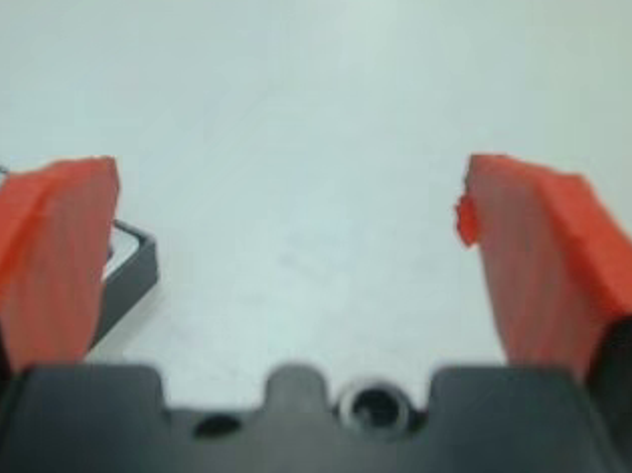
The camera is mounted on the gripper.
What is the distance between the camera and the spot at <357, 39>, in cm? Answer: That's 35.8 cm.
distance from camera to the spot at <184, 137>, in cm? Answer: I'd estimate 27.5 cm.
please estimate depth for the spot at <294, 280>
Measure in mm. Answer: Approximately 218 mm.
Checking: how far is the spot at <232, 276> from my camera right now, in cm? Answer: 21.7 cm from the camera.
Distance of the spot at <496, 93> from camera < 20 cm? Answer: no
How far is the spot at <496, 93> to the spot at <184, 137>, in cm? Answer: ~16.7 cm
